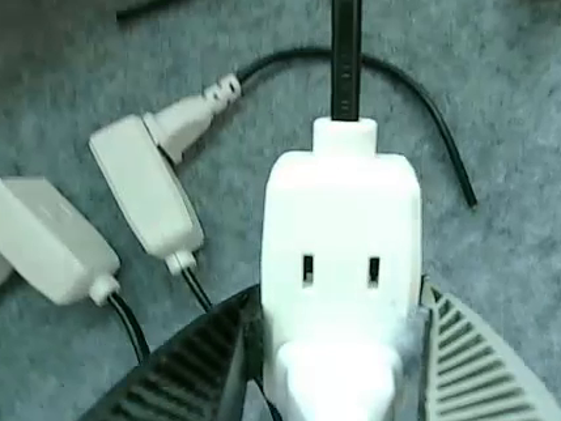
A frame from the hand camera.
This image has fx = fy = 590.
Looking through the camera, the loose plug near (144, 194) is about 21.5 cm away.
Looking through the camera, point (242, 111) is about 24.1 cm away.
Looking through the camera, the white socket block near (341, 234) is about 12.2 cm away.
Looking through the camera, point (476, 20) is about 23.0 cm away.
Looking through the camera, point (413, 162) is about 22.7 cm away.
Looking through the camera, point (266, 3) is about 24.5 cm away.
